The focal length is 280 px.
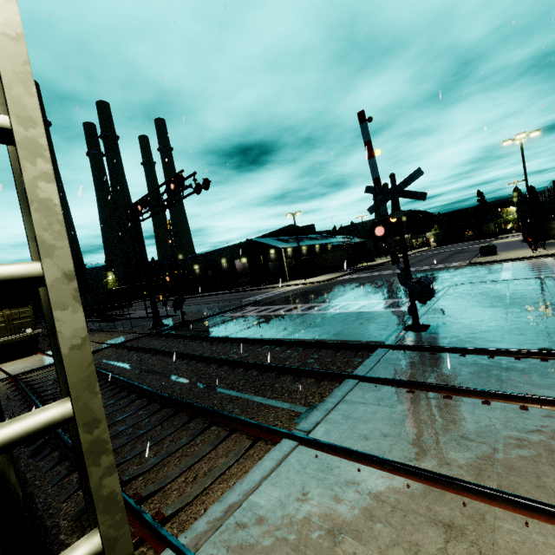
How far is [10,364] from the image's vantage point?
1619cm

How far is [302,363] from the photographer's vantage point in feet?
27.3

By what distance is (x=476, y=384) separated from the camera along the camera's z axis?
17.3ft

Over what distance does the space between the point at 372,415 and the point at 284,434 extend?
1580 millimetres

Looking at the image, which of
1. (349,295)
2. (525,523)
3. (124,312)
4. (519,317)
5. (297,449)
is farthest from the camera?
(124,312)

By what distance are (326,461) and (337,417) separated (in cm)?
111

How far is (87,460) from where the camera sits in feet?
2.98

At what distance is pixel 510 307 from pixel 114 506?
40.6ft

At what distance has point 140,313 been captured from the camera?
35.4 meters

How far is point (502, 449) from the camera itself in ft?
12.0

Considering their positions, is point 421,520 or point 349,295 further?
point 349,295

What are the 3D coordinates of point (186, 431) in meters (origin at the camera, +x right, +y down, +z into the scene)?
(-1.91, 3.21, 5.79)

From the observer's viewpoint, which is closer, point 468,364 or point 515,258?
point 468,364

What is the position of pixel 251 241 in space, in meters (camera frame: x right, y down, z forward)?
(-4.35, -5.93, 45.69)

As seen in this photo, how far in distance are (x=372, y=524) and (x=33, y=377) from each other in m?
15.8

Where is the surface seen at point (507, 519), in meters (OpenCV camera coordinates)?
(2.30, 2.42, 2.78)

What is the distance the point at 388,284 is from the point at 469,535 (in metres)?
21.8

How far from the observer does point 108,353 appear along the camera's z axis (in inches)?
597

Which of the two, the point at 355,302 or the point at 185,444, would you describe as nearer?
the point at 185,444

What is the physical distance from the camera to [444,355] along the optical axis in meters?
6.79

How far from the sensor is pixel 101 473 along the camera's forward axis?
932 mm

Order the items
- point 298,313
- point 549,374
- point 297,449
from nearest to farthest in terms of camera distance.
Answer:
point 297,449 → point 549,374 → point 298,313

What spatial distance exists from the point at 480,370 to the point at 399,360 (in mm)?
1700
